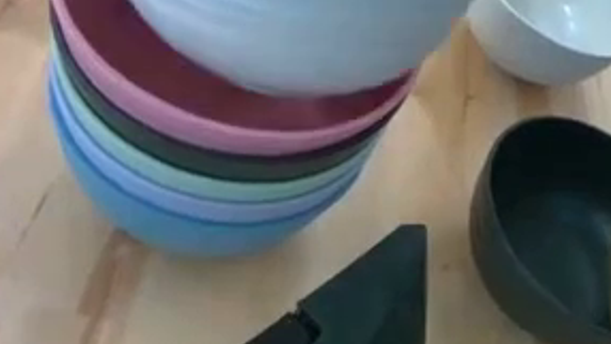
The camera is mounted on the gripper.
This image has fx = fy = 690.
**What's the distance from my viewpoint to the blue bowl @ column 150, row 214? [cm]**
30.0

**I wonder if the spot at pixel column 195, row 332 is further away from the camera than the pink bowl @ column 110, row 43. Yes or no?**
Yes

**Please give distance of the blue bowl @ column 150, row 214 from the pink bowl @ column 110, row 43. [cm]**
7.2

